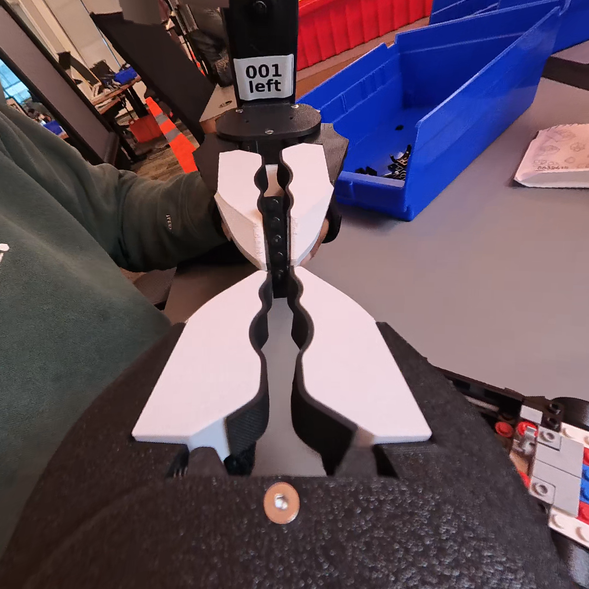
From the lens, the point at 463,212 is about 12 inches away.
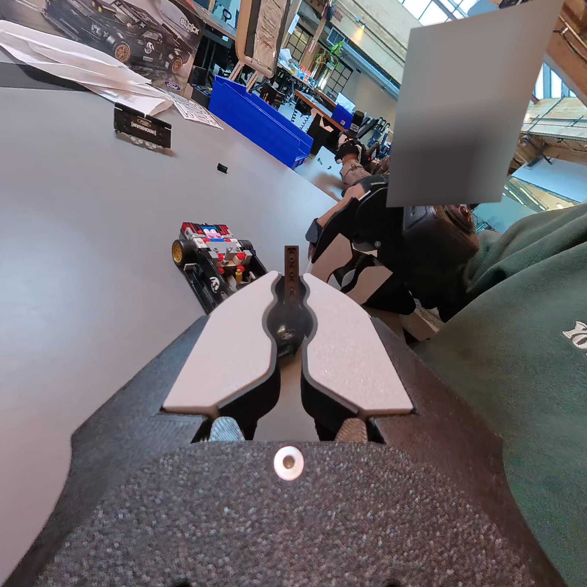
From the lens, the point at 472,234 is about 6 inches away.
